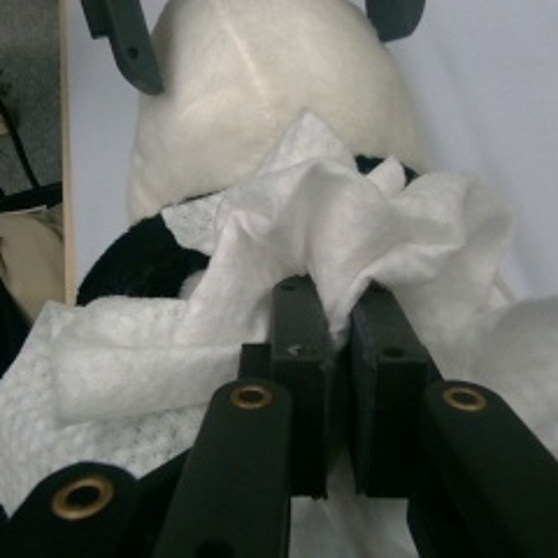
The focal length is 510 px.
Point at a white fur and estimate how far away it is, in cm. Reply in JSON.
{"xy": [263, 61], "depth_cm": 16.5}
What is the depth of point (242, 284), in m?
0.107
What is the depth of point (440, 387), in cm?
7.3
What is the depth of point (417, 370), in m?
0.075
